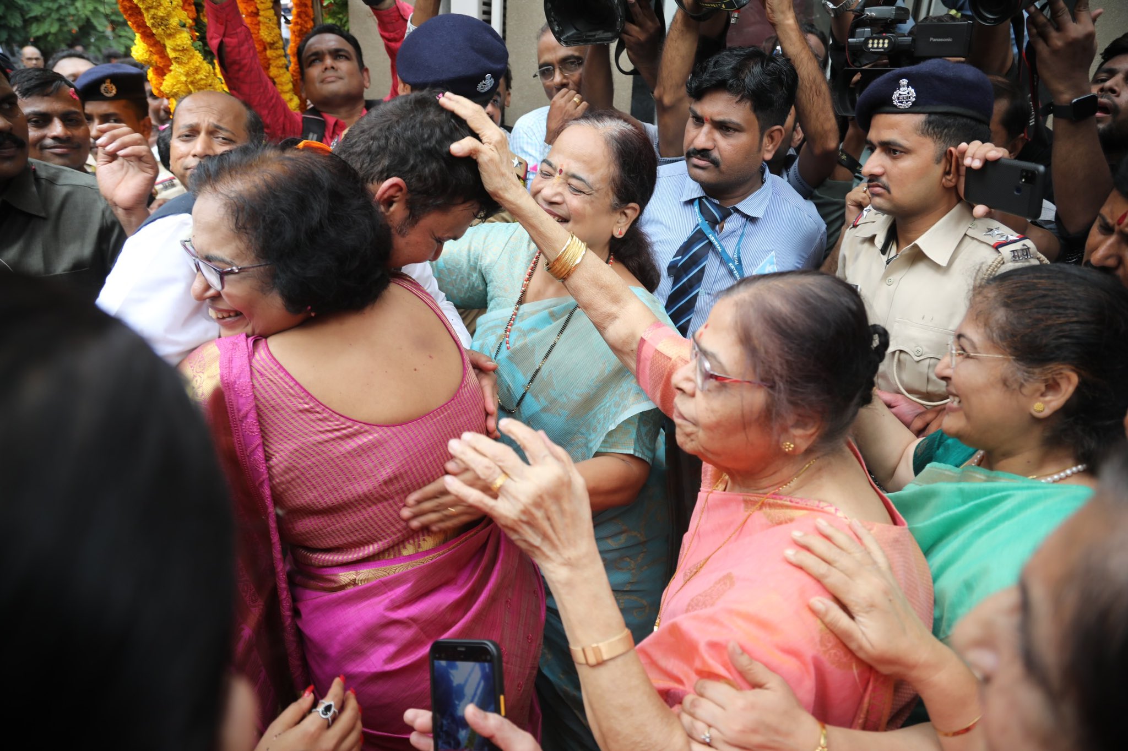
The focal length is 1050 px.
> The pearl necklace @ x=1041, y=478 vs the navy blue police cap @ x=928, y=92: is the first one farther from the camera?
Nope.
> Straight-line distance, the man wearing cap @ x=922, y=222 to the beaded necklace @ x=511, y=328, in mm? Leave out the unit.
840
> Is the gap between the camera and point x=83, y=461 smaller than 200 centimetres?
Yep.
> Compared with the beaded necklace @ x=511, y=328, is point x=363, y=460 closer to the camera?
Yep.
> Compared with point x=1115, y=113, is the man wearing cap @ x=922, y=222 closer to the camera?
Yep.
